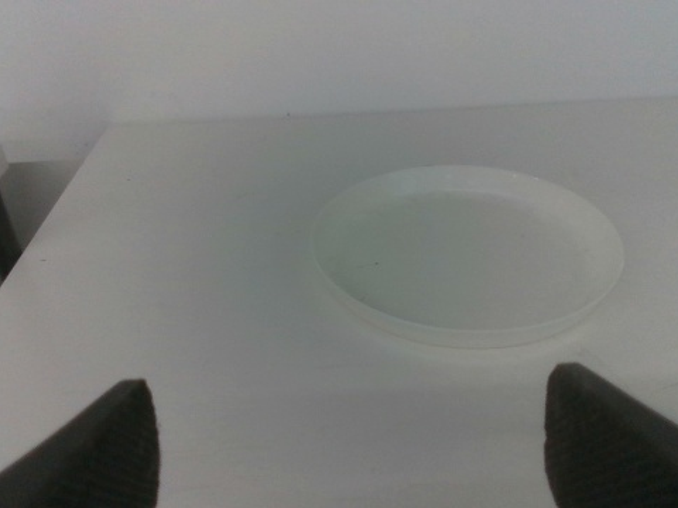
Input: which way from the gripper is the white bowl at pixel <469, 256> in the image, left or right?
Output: Right
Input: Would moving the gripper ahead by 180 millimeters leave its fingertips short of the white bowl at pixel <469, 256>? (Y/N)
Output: Y
